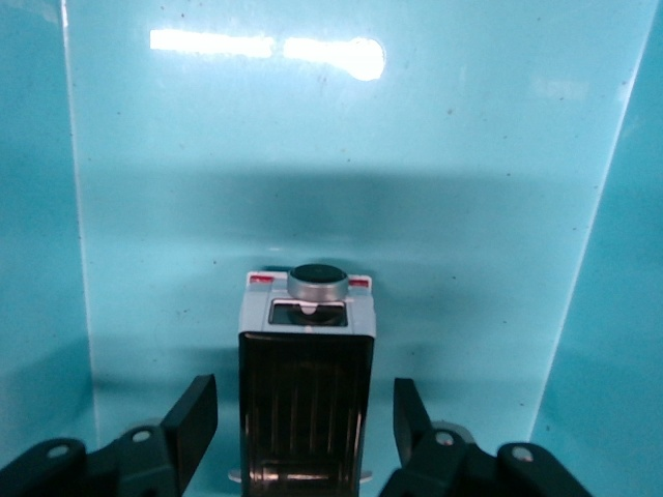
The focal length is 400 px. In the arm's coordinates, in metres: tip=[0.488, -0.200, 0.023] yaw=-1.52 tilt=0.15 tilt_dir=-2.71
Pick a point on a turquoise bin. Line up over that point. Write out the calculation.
Turquoise bin: at (457, 150)
Where the gripper would land: (307, 396)
Error right in the picture ≈ 0.063 m
Error up in the picture ≈ 0.097 m
Picture right, in the arm's axes = (cos(yaw), sin(yaw)) = (cos(-1.52), sin(-1.52)) = (0.051, -0.999)
Picture up, in the arm's axes = (-sin(yaw), cos(yaw)) = (0.999, 0.051)
Move = error right · picture right + error up · picture up = 0.063 · (0.051, -0.999) + 0.097 · (0.999, 0.051) = (0.100, -0.058) m
New position = tip + move = (0.488, -0.200) + (0.100, -0.058) = (0.588, -0.258) m
Distance to move = √(0.100² + (-0.058)²) = 0.116 m
Lined up already (within 0.02 m)? 0.116 ≥ 0.02, so no
